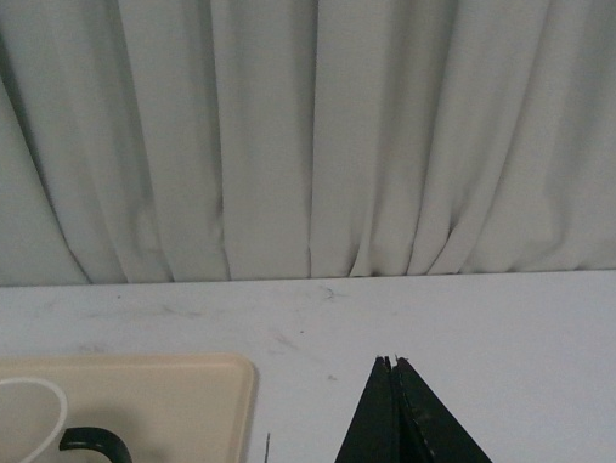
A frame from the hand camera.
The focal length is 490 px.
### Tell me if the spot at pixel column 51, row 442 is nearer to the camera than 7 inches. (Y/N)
N

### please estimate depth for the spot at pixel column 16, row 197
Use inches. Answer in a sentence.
The camera is 20.9 inches from the spot at pixel column 16, row 197.

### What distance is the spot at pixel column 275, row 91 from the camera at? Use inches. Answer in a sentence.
The spot at pixel column 275, row 91 sits about 18.6 inches away.

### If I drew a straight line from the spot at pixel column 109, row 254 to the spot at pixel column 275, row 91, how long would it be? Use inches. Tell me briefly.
Around 11.2 inches.

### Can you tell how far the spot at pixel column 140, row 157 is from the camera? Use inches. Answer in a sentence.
It's roughly 20.3 inches from the lens.

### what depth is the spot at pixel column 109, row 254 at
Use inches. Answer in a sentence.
I'd estimate 23.0 inches.

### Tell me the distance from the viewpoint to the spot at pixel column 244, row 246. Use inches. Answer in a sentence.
The depth is 22.5 inches.

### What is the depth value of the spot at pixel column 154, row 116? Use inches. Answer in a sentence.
That's 18.7 inches.

